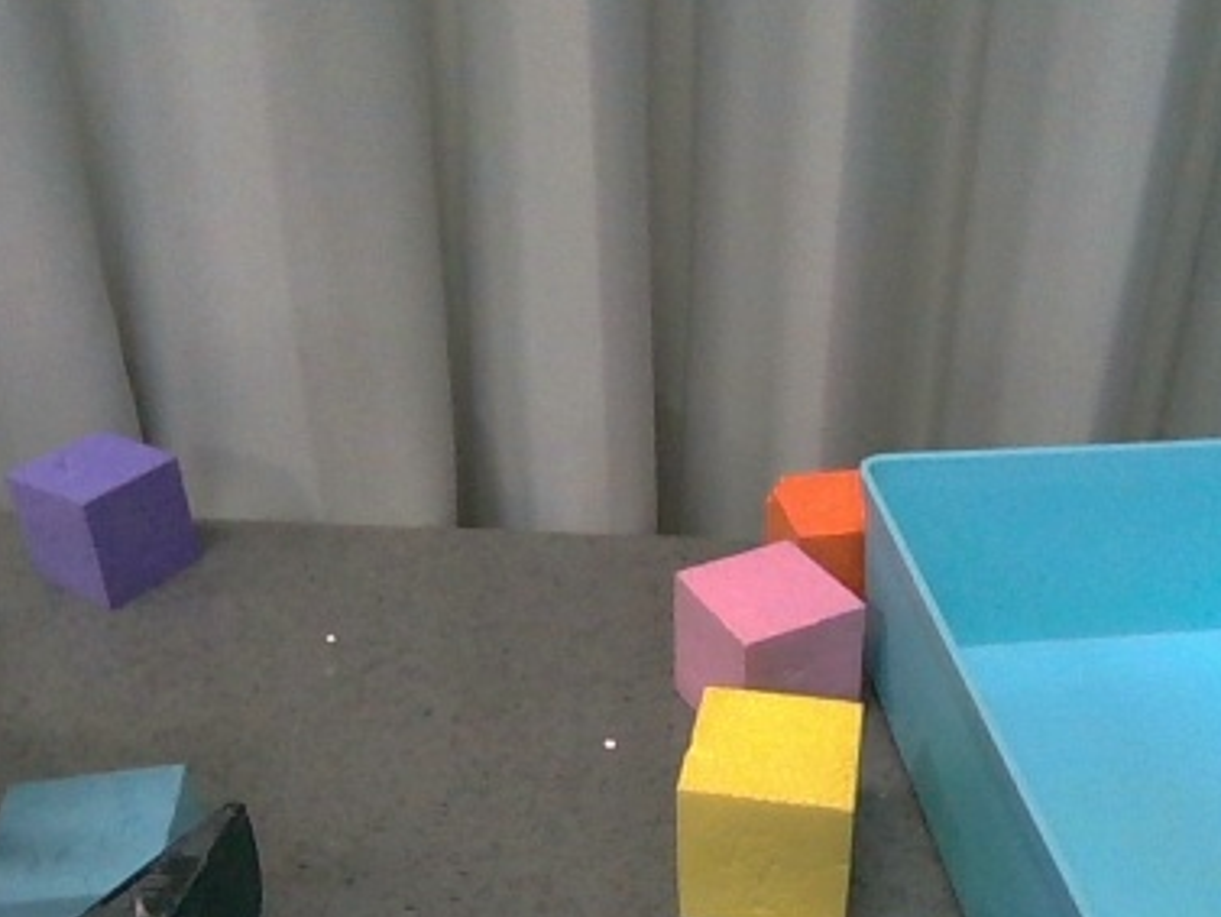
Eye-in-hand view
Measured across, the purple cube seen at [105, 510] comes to 8 cm.
